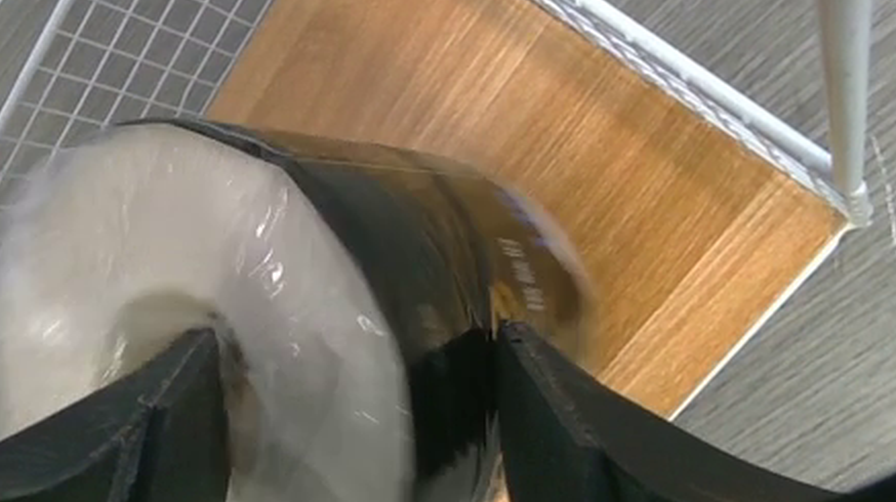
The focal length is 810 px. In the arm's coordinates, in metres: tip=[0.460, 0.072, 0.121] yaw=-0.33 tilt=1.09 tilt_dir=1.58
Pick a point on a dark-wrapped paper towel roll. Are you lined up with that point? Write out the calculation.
Dark-wrapped paper towel roll: at (359, 271)
Where the gripper would land if lowered vertically: (367, 341)
Gap right in the image ≈ 0.018 m
Gap up in the image ≈ 0.009 m
Image right, in the arm's axes = (cos(yaw), sin(yaw)) = (cos(-0.33), sin(-0.33)) = (0.946, -0.324)
Image up, in the arm's axes = (-sin(yaw), cos(yaw)) = (0.324, 0.946)
Move = gap right × image right + gap up × image up = 0.018 × (0.946, -0.324) + 0.009 × (0.324, 0.946) = (0.020, 0.003) m
New position = tip + move = (0.460, 0.072) + (0.020, 0.003) = (0.480, 0.075) m
Distance to move = √(0.020² + 0.003²) = 0.02022 m
Lined up (within 0.02 m)? 0.02022 ≥ 0.02, so no
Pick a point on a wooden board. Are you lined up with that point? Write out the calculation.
Wooden board: at (390, 42)
Where the gripper would land if lowered vertically: (367, 341)
Gap right in the image ≈ -0.051 m, after correcting for the viewing angle (in raw pixels, the point is right of the landing spot)
Gap up in the image ≈ 0.097 m
Image right, in the arm's axes = (cos(yaw), sin(yaw)) = (cos(-0.33), sin(-0.33)) = (0.946, -0.324)
Image up, in the arm's axes = (-sin(yaw), cos(yaw)) = (0.324, 0.946)
Move = gap right × image right + gap up × image up = -0.051 × (0.946, -0.324) + 0.097 × (0.324, 0.946) = (-0.017, 0.108) m
New position = tip + move = (0.460, 0.072) + (-0.017, 0.108) = (0.443, 0.180) m
Distance to move = √((-0.017)² + 0.108²) = 0.109 m
Lined up (within 0.02 m)? 0.109 ≥ 0.02, so no
